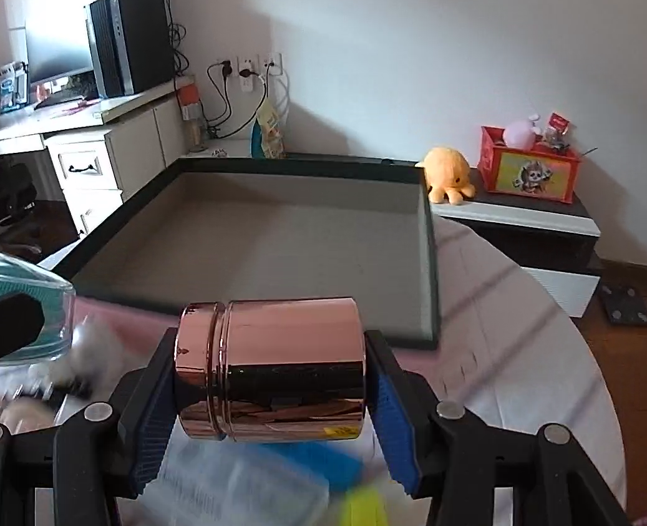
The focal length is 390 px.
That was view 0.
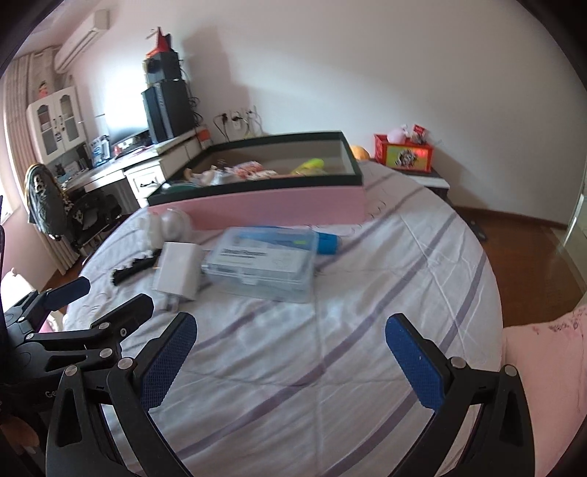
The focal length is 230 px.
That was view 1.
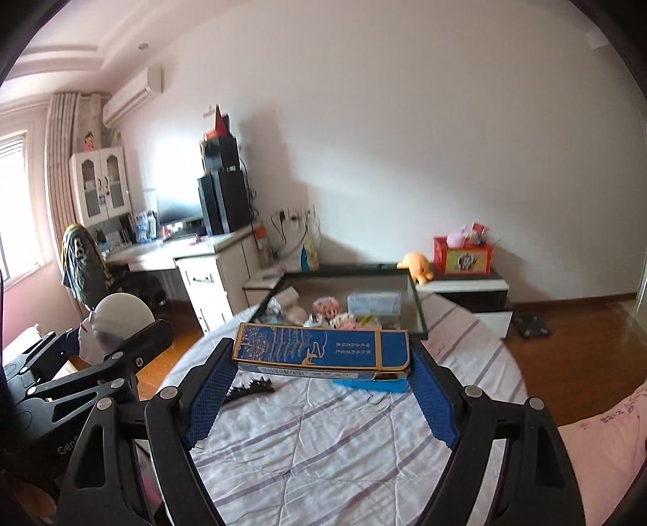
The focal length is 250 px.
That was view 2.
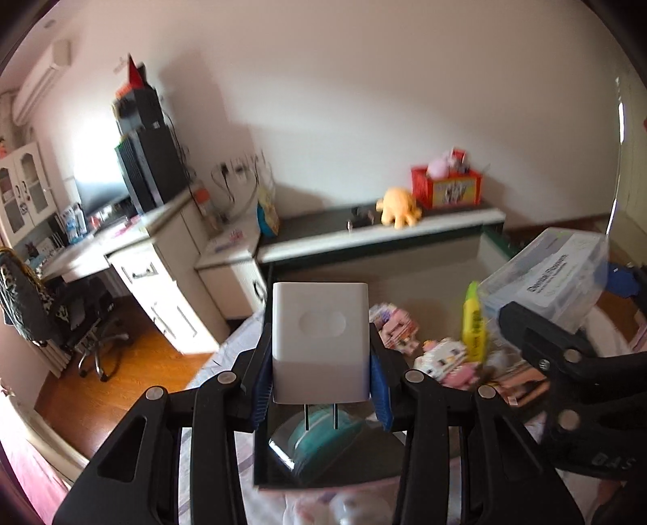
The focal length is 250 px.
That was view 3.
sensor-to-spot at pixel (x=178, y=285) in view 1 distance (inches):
7.0
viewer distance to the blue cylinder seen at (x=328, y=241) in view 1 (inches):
8.3
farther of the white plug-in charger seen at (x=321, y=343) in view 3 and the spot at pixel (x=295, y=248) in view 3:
spot at pixel (x=295, y=248) in view 3
